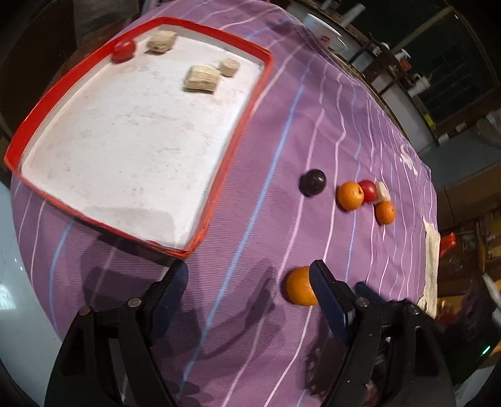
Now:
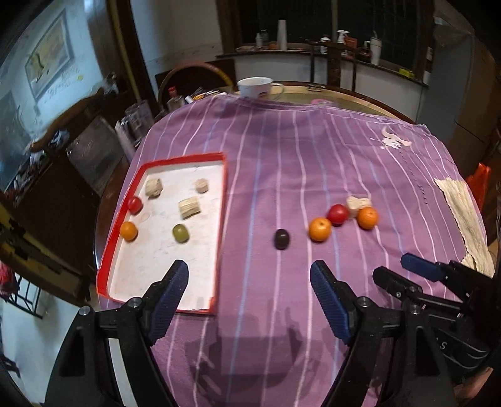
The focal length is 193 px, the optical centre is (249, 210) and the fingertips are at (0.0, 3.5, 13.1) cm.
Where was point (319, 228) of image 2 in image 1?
[356, 196]
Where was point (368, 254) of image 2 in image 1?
[375, 249]
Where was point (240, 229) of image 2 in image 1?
[264, 142]
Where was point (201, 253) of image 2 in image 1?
[192, 146]
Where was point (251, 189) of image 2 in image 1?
[288, 107]
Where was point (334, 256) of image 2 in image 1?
[351, 233]
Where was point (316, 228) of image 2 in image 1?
[352, 193]
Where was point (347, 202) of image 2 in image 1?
[378, 184]
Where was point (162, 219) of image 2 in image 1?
[153, 79]
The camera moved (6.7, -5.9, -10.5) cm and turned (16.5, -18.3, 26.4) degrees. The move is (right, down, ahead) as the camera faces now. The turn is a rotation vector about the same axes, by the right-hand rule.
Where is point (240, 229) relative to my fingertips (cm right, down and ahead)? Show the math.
In image 1: (264, 142)
Lens distortion: small
Without the rotation = (264, 142) rotated by (-16.5, 18.3, -26.4) degrees = (305, 183)
Shift in x = 305 - 240 = 65 px
Pixels from centre = 305 - 249 = 56 px
Depth = (focal length · move right - pixels from centre · move ahead) / shift = (193 · 6.7 - 56 · (-10.5)) / 65 = (1293.1 - (-588)) / 65 = 1881.1 / 65 = 28.9 cm
Right of the camera = (x - centre x) · depth / focal length = (240 - 249) · 28.9 / 193 = -1.3 cm
Down from the camera = (y - centre y) · depth / focal length = (229 - 210) · 28.9 / 193 = 2.8 cm
From the fingertips = (right, down, depth) - fingertips = (-1.3, 2.8, 28.9) - (0.0, 3.5, 13.1) = (-1.3, -0.7, 15.8) cm
If I closed now, would that point be between the fingertips? no
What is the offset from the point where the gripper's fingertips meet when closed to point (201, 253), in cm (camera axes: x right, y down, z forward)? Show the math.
In image 1: (192, 146)
Lens distortion: small
Without the rotation = (192, 146) rotated by (-16.5, 18.3, -26.4) degrees = (246, 220)
Shift in x = 246 - 201 = 45 px
Pixels from centre = 246 - 249 = -3 px
Depth = (focal length · move right - pixels from centre · move ahead) / shift = (193 · 6.7 - (-3) · (-10.5)) / 45 = (1293.1 - 31.5) / 45 = 1261.6 / 45 = 28.0 cm
Right of the camera ≈ -7.3 cm
Down from the camera ≈ 6.5 cm
From the fingertips = (right, down, depth) - fingertips = (-7.3, 6.5, 28.0) - (0.0, 3.5, 13.1) = (-7.3, 3.0, 14.9) cm
If I closed now, would that point be between the fingertips? no
